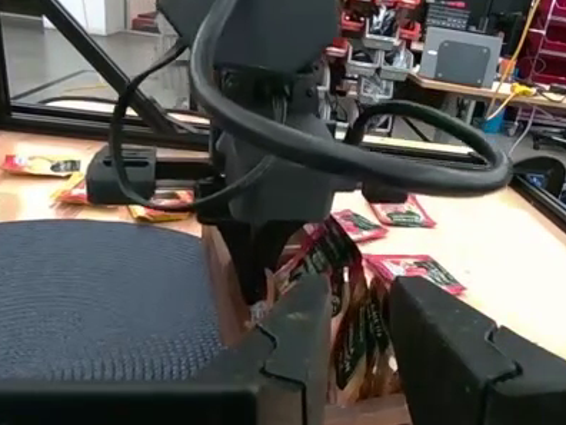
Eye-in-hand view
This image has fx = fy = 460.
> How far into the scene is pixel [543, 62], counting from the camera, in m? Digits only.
3.440
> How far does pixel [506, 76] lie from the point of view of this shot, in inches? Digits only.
88.8
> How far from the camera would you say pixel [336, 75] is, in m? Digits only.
2.160
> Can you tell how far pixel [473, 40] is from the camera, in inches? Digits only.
80.3
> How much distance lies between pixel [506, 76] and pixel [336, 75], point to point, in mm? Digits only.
895
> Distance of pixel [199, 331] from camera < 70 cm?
yes
